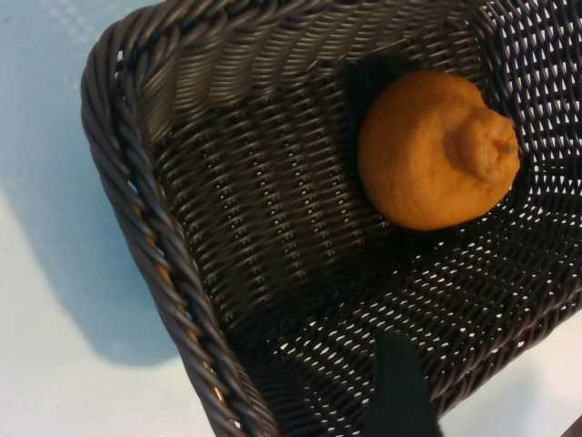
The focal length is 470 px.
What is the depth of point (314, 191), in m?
0.19
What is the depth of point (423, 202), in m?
0.18
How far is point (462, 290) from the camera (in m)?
0.19
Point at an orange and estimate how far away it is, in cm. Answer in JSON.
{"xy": [436, 150], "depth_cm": 17.4}
